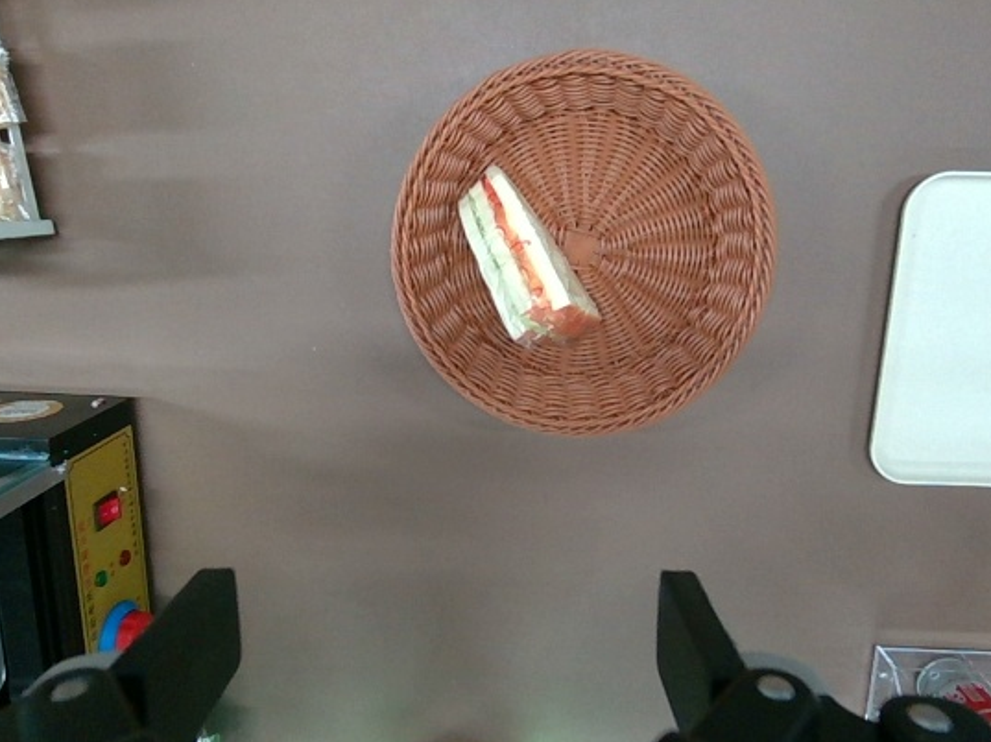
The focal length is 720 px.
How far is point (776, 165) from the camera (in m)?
0.577
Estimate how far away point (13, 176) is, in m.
0.585
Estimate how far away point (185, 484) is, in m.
0.676
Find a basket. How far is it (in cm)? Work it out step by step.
Pixel: (639, 172)
Endpoints: (476, 404), (691, 81)
Size in pixels = √((691 - 476)² + (404 - 81)²) = 388 px
Real size ≈ 29.1 cm
Distance from the camera = focal length · real size / size in pixels = 720 · 29.1 / 388 = 54.0 cm
